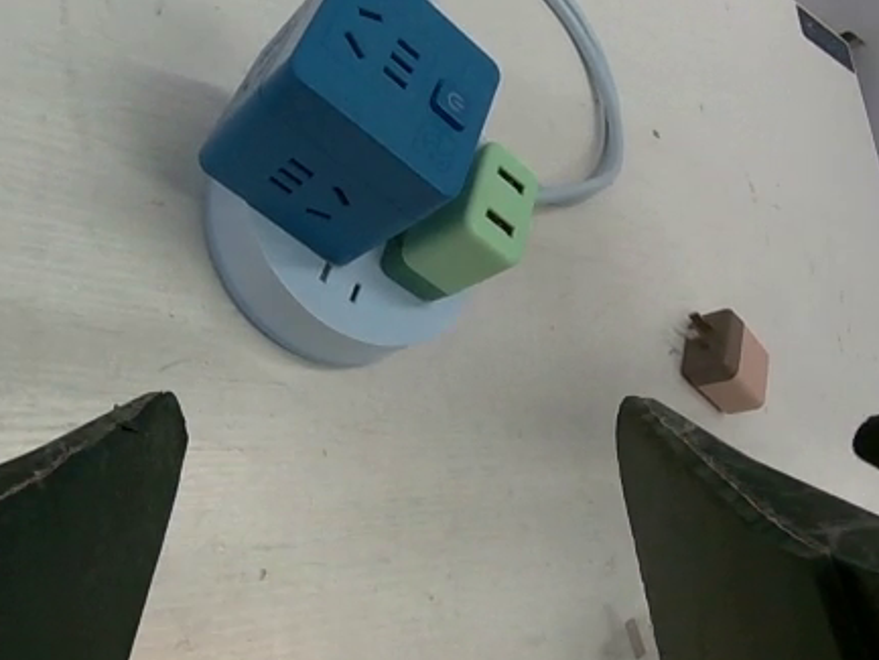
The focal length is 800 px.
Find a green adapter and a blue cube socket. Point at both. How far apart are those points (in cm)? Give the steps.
Green adapter: pixel (469, 240), depth: about 24.9 cm
Blue cube socket: pixel (348, 135), depth: about 21.1 cm
Offset in the image plane: about 4.2 cm
Depth offset = 24.9 - 21.1 = 3.8 cm
Total distance = sqrt(offset in the image plane^2 + depth offset^2) = sqrt(4.2^2 + 3.8^2) = 5.7 cm
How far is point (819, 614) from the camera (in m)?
0.072
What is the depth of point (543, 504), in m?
0.341
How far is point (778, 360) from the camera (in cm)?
51.1
